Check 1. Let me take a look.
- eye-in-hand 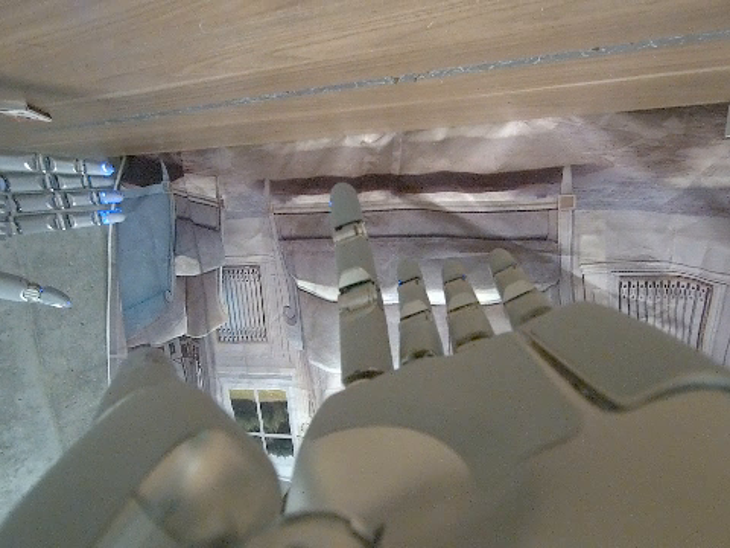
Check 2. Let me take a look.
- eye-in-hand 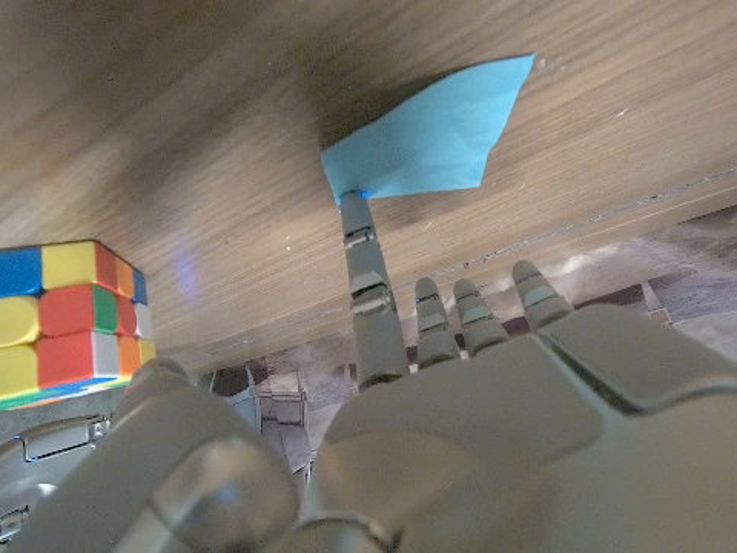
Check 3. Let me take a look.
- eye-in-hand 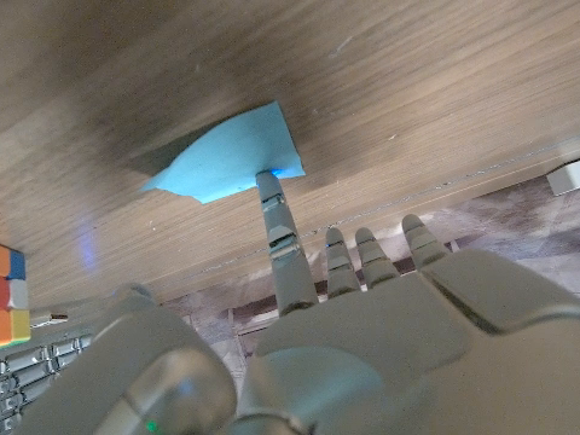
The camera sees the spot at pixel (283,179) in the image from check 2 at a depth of 0.144 metres.
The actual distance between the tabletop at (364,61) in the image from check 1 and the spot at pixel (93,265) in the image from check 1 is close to 1.010 metres.
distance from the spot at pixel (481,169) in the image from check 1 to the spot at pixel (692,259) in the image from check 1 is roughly 0.378 metres
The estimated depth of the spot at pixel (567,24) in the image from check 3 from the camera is 0.106 metres.
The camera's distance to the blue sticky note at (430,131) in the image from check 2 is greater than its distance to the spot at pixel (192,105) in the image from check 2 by 0.028 metres.
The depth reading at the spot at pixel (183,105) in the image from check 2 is 0.100 metres.
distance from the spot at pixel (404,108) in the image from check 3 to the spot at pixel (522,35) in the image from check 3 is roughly 0.054 metres
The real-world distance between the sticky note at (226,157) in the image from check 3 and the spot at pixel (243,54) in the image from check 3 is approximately 0.059 metres.
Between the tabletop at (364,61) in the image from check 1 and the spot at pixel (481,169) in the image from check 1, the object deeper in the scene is the spot at pixel (481,169) in the image from check 1.
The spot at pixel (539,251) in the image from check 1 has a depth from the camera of 0.615 metres.
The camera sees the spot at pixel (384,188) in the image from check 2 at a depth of 0.163 metres.
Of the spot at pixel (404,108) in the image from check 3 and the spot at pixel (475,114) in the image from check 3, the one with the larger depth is the spot at pixel (475,114) in the image from check 3.
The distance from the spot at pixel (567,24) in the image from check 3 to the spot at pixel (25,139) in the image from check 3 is 0.217 metres.
